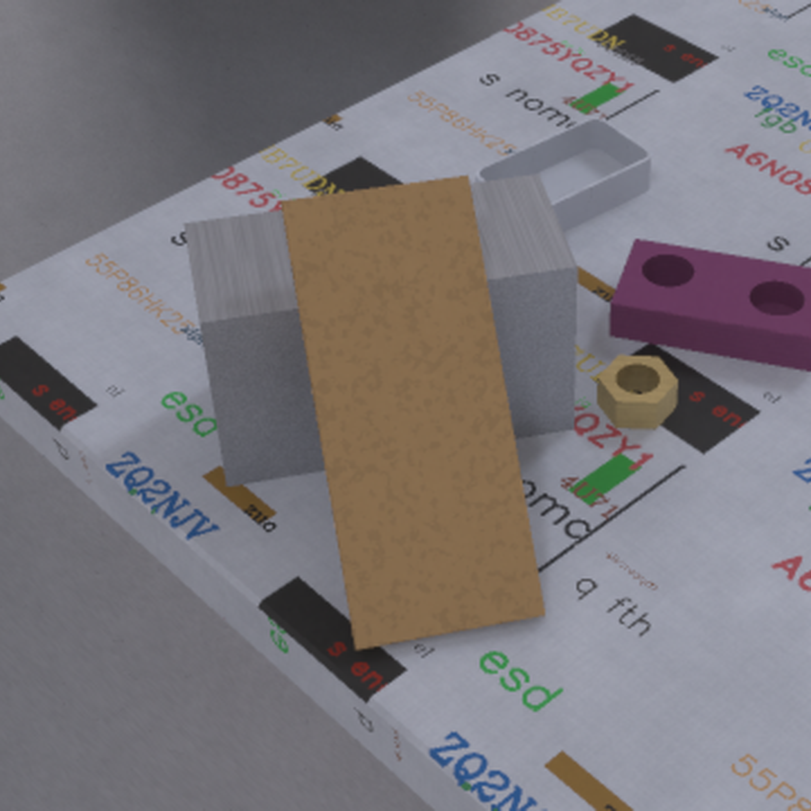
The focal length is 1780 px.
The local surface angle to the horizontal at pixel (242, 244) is 0 degrees.
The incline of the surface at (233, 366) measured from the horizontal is 90 degrees.
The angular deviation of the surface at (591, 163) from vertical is 89 degrees.
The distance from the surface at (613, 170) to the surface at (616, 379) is 147 millimeters.
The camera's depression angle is 43 degrees.
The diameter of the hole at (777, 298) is 21 millimeters.
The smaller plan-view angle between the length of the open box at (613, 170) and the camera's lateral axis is 35 degrees.
